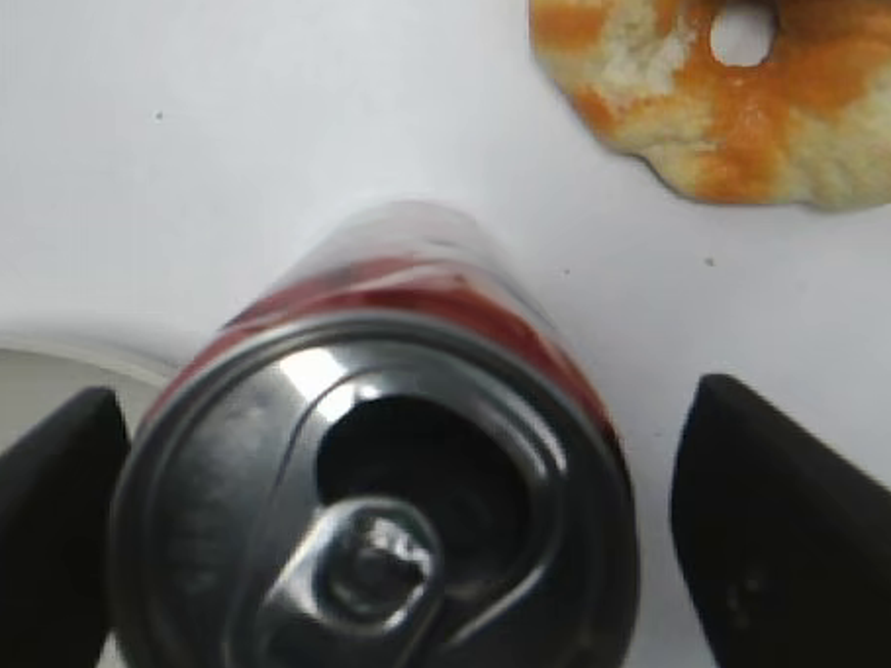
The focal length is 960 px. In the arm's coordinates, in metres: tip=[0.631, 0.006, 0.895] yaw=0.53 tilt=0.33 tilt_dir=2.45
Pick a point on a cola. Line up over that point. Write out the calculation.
Cola: pixel (375, 551)
Going straight down, the gripper lands at: (408, 463)
Error right in the picture ≈ 0.001 m
Error up in the picture ≈ 0.003 m
Picture right, in the arm's axes = (cos(yaw), sin(yaw)) = (cos(0.53), sin(0.53)) = (0.863, 0.506)
Picture up, in the arm's axes = (-sin(yaw), cos(yaw)) = (-0.506, 0.863)
Move = error right × picture right + error up × picture up = 0.001 × (0.863, 0.506) + 0.003 × (-0.506, 0.863) = (-0.001, 0.003) m
Target = tip + move = (0.631, 0.006) + (-0.001, 0.003) = (0.630, 0.009) m
Length of the move = √((-0.001)² + 0.003²) = 0.003 m
Already lined up (within 0.02 m)? 0.003 < 0.02, so yes
